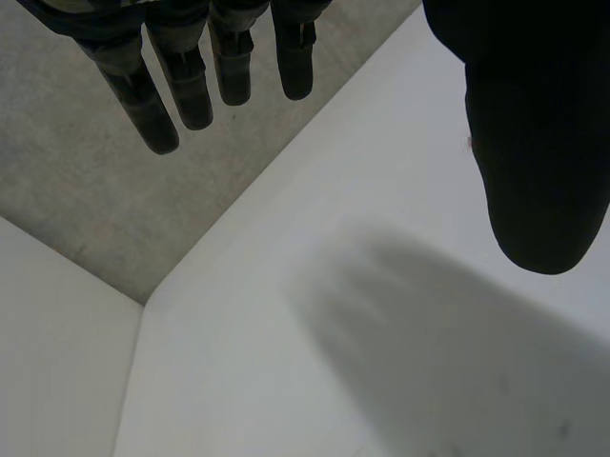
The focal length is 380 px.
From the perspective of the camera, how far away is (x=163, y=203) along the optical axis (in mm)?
641

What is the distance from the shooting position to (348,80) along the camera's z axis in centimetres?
66.6

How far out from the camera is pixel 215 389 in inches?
11.75

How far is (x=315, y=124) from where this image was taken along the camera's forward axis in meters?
0.622

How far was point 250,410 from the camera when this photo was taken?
248mm

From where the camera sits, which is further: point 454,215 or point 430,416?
point 454,215

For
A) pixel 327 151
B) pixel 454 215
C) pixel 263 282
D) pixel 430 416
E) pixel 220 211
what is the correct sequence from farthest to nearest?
pixel 220 211 > pixel 327 151 > pixel 263 282 > pixel 454 215 > pixel 430 416

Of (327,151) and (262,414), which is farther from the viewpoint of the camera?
(327,151)

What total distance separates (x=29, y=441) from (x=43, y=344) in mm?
133

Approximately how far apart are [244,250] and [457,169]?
27.9 centimetres

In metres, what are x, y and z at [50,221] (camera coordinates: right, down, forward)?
(-0.411, -0.017, 0.598)

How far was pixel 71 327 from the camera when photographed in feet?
1.591

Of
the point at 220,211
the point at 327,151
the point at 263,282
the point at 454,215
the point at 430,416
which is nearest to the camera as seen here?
the point at 430,416

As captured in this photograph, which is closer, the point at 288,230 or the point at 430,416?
the point at 430,416

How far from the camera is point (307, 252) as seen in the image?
1.109ft

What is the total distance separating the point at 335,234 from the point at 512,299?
0.571ft

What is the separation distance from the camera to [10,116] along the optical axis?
54.2 centimetres

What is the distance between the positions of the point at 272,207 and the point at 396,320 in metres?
0.316

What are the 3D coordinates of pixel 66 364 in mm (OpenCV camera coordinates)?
(-278, 154, 429)

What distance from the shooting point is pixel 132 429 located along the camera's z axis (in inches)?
14.56

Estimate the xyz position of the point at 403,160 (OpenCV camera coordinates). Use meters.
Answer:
(0.085, -0.062, 0.326)

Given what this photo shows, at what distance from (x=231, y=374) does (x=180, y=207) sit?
1.375 ft

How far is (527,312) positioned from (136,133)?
0.603 metres
